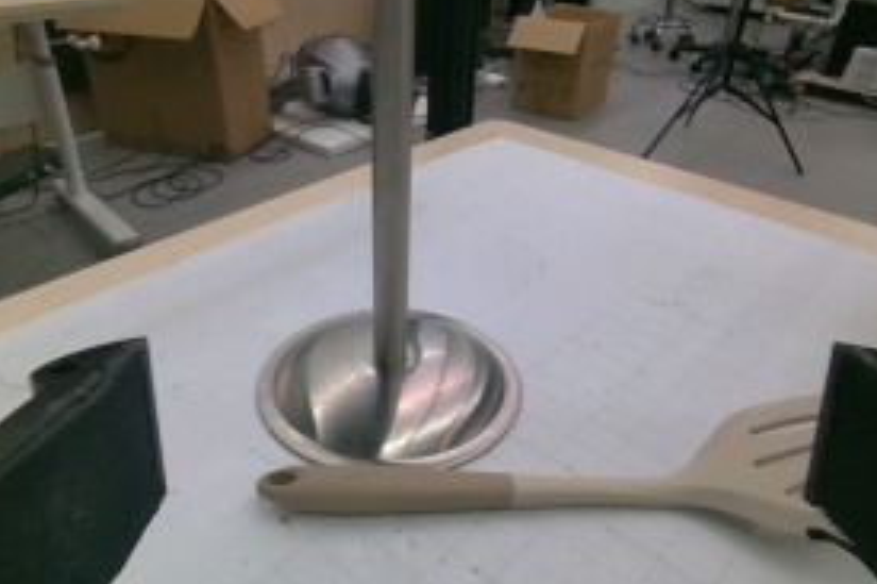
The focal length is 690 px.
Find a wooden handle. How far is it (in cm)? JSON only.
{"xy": [336, 489], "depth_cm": 31.3}
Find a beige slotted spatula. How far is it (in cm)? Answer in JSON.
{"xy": [741, 480], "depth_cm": 31.6}
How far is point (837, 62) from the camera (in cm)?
319.7
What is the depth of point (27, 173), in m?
2.122
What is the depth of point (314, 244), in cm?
53.8
